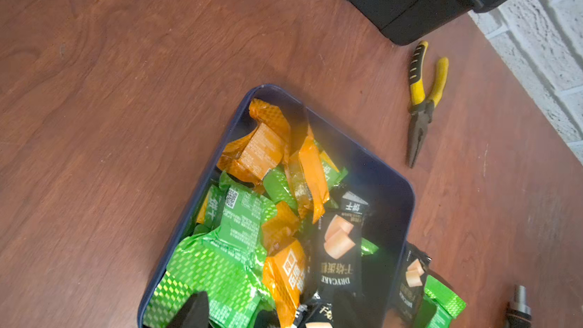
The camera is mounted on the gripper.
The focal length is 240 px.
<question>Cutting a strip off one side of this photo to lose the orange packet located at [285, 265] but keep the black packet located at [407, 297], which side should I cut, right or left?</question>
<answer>Left</answer>
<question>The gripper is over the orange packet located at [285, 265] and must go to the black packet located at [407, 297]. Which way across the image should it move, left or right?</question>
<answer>Right</answer>
